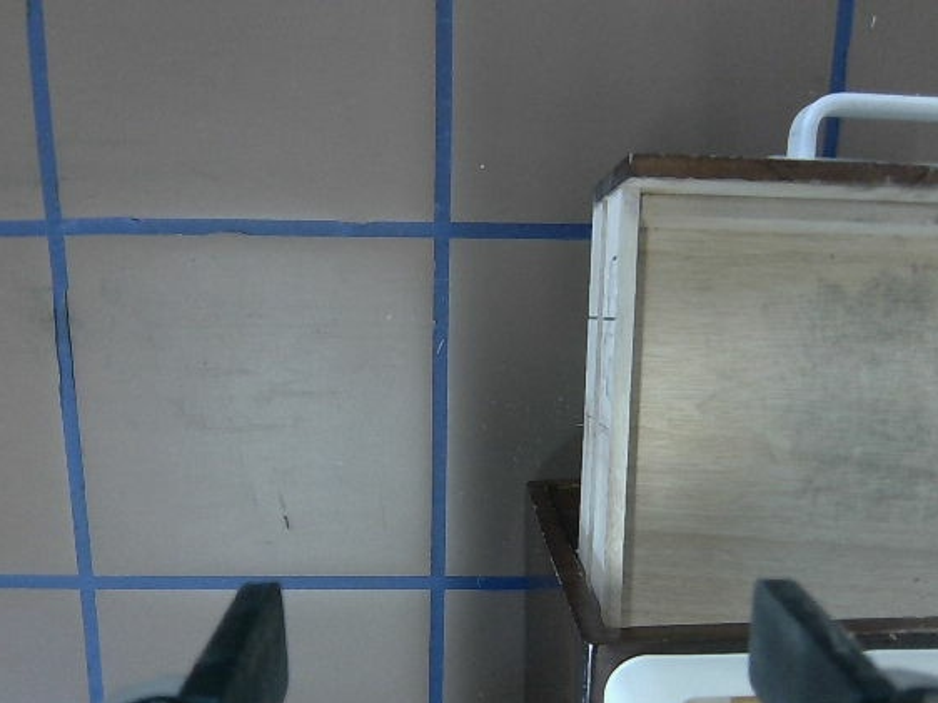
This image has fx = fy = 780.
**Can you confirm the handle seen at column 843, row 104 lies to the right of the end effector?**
yes

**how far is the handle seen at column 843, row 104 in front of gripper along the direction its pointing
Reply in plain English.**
The fingertips would draw even with the handle seen at column 843, row 104 after a forward move of 21.2 centimetres.

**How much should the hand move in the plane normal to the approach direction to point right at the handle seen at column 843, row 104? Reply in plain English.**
To line the gripper up with the handle seen at column 843, row 104 in its own frame, it should move 14.9 centimetres right and 12.6 centimetres up.

